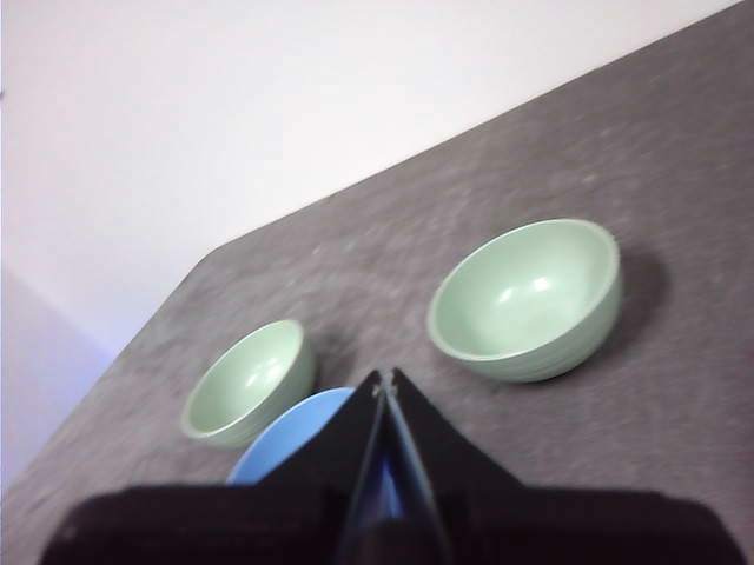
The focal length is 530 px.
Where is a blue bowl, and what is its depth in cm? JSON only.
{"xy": [299, 424], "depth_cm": 40.7}
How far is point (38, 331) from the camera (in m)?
1.522
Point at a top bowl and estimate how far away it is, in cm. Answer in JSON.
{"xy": [527, 306], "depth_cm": 41.7}
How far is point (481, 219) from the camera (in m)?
0.575
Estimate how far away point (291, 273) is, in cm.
78.1
